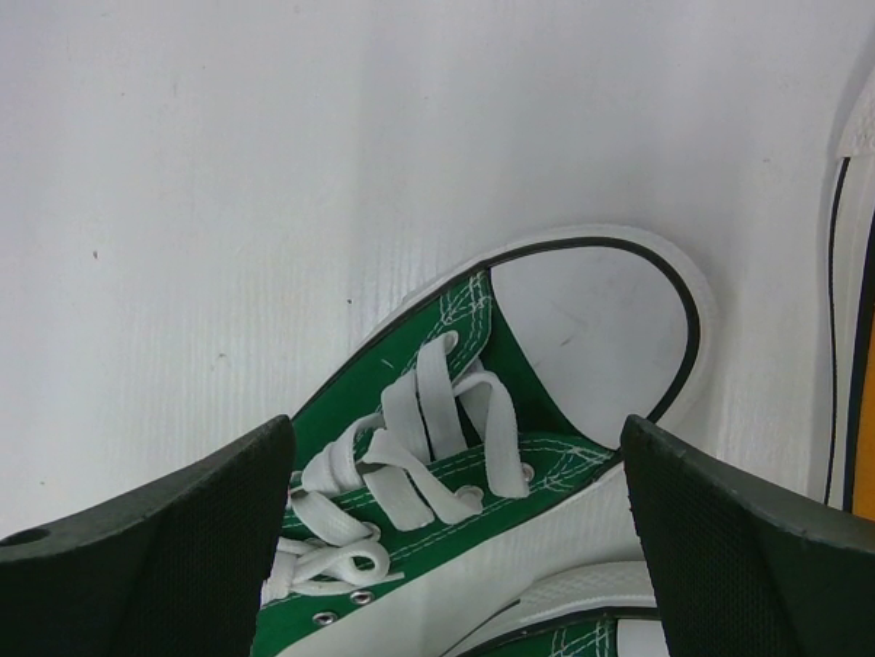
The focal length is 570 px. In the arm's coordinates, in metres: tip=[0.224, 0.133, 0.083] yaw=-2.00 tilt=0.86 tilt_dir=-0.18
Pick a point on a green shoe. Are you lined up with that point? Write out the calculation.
Green shoe: pixel (602, 650)
Where the gripper would land if it went straight down: (478, 415)
Offset right in the picture: about 0.037 m
Offset up in the picture: about -0.078 m
Picture right, in the arm's axes = (cos(yaw), sin(yaw)) = (cos(-2.00), sin(-2.00)) = (-0.416, -0.909)
Picture up, in the arm's axes = (-sin(yaw), cos(yaw)) = (0.909, -0.416)
Move = offset right * picture right + offset up * picture up = 0.037 * (-0.416, -0.909) + (-0.078) * (0.909, -0.416) = (-0.086, -0.001) m
Target = tip + move = (0.224, 0.133) + (-0.086, -0.001) = (0.138, 0.132) m
Distance to move = sqrt((-0.086)^2 + (-0.001)^2) = 0.086 m
Lined up (within 0.02 m)? 0.086 >= 0.02, so no
